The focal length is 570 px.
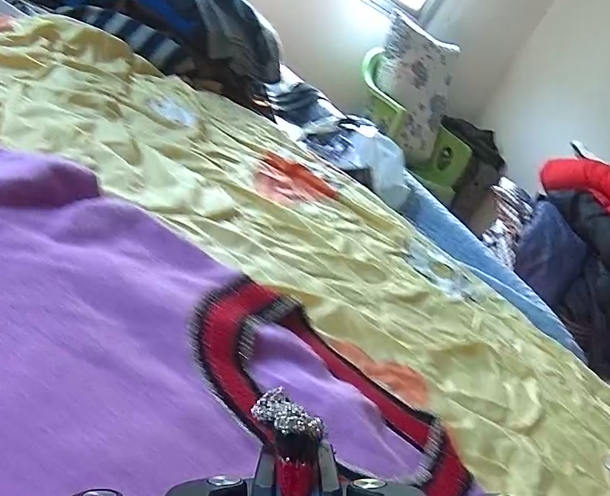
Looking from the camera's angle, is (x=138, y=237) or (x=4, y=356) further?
(x=138, y=237)

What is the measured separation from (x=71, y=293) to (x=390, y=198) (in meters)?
0.64

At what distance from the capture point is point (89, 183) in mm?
326

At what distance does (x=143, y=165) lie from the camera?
0.43 m

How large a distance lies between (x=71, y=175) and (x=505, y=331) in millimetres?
443

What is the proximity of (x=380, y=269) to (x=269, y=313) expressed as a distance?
212 mm

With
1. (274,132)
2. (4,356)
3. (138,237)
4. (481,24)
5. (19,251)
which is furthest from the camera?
(481,24)

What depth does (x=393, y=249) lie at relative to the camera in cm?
57.9

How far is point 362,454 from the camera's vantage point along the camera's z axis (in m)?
0.26

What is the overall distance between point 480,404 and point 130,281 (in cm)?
25.8

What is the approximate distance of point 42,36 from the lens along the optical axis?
0.55 m

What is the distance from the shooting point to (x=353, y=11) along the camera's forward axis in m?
2.31

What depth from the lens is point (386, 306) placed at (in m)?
0.45

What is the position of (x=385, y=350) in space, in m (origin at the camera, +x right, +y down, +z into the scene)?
(0.054, 0.068, 0.377)

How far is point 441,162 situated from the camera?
7.809ft

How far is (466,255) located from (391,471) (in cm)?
55.1

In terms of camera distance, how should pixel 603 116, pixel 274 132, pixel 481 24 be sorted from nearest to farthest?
1. pixel 274 132
2. pixel 603 116
3. pixel 481 24

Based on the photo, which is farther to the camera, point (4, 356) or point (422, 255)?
point (422, 255)

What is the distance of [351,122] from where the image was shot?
2.918 ft

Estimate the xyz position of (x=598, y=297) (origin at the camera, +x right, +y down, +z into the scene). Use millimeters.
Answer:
(736, 105, 1299)

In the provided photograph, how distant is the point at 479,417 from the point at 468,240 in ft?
1.49

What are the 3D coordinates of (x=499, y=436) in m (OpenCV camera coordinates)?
(0.133, 0.125, 0.357)

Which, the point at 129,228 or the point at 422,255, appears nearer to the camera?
the point at 129,228
